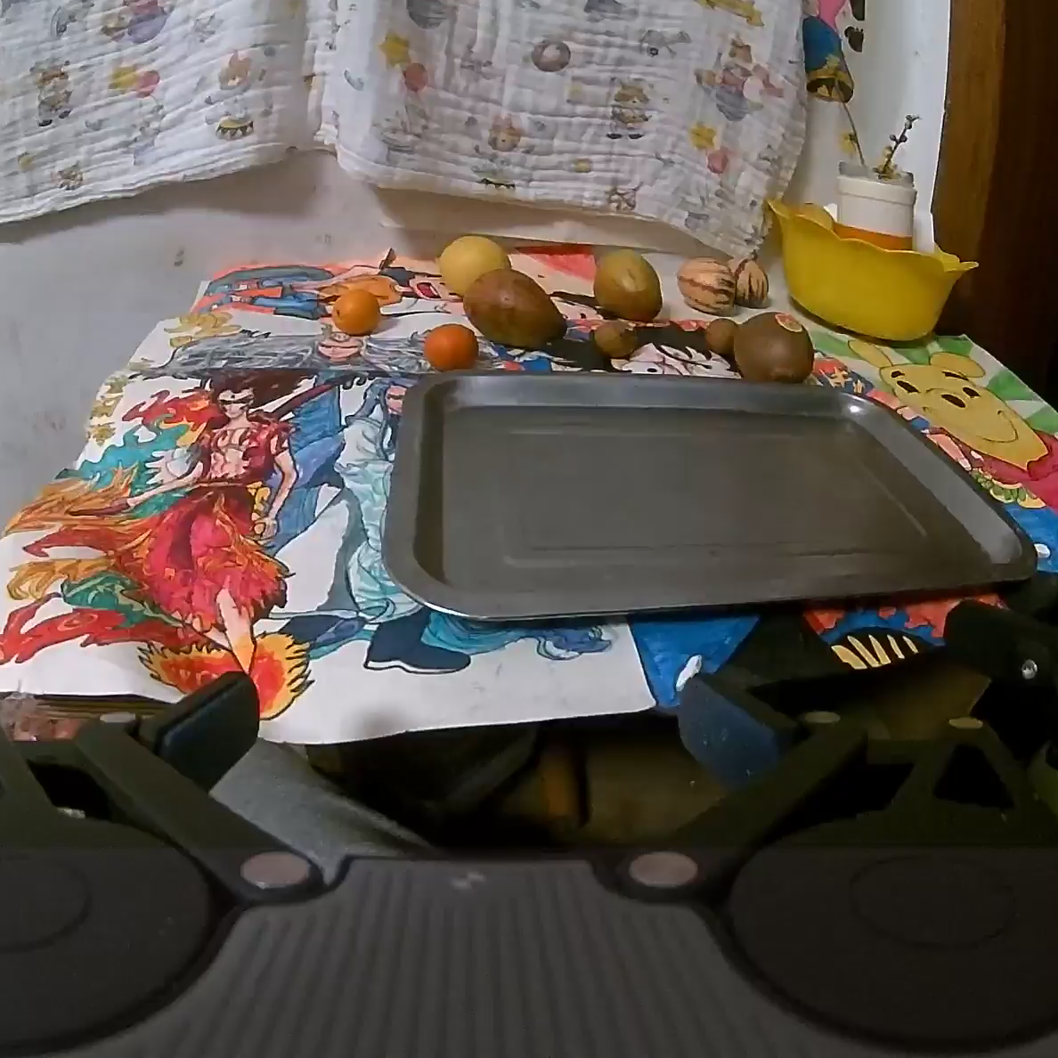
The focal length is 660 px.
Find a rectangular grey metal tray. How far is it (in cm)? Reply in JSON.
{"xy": [540, 497], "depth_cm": 29.8}
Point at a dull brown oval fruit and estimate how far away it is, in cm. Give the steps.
Location: (505, 304)
Endpoints: (478, 277), (545, 344)
Size in pixels = sqrt((545 - 478)^2 + (344 - 277)^2) = 95 px
True size: about 6.7 cm
Depth = focal length * true size / size in pixels = 660 * 6.7 / 95 = 46.5 cm
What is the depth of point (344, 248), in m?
0.602
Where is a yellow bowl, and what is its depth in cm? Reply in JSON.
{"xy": [875, 292], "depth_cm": 48.9}
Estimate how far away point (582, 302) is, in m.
0.558
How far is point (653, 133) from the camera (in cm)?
53.7
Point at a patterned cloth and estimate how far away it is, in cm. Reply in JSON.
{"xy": [594, 54], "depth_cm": 49.1}
